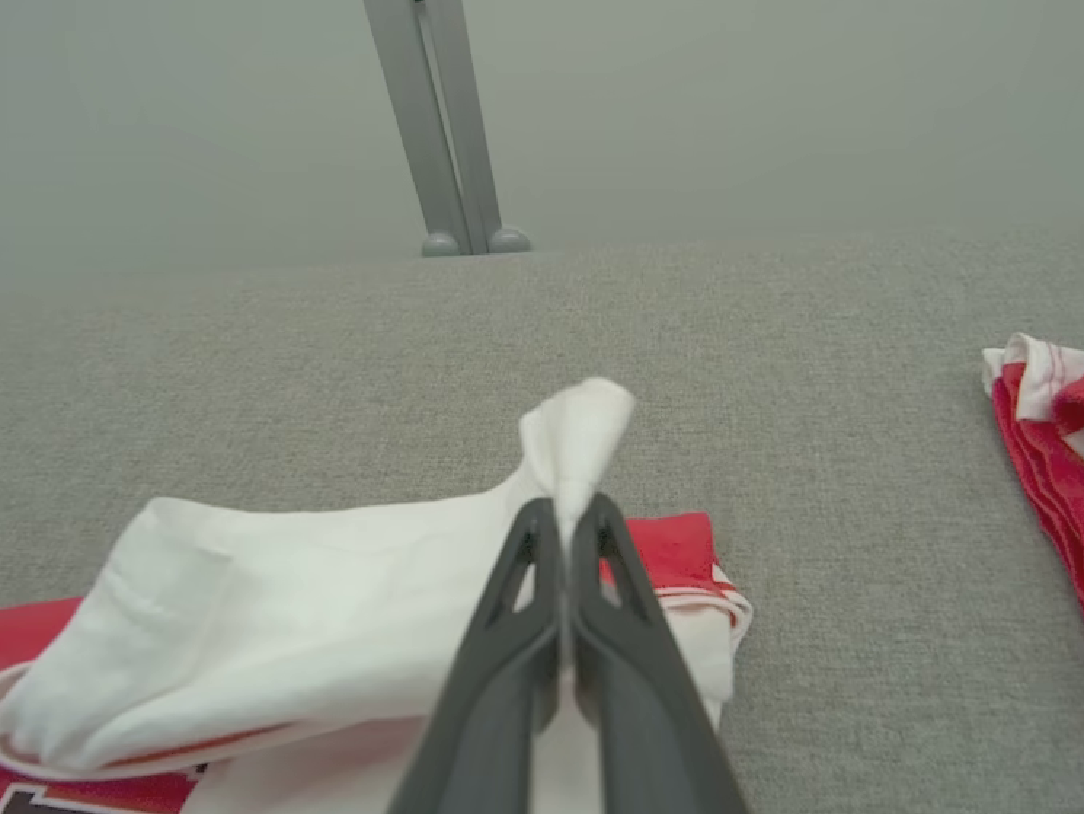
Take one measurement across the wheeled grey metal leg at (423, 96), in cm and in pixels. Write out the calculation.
Real span ≈ 7.6 cm
Edge pixels: (391, 104), (474, 84)
Span in the image = sqrt((474 - 391)^2 + (104 - 84)^2) = 85 px
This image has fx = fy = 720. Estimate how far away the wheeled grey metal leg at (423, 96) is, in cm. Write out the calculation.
Depth = focal length * real span / span in the image = 720 * 7.6 / 85 = 64.4 cm
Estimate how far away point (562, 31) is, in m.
0.558
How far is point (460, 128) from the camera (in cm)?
62.5
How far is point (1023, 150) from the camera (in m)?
0.566
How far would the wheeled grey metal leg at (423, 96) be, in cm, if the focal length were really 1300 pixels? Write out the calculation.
Depth = focal length * real span / span in the image = 1300 * 7.6 / 85 = 116.2 cm
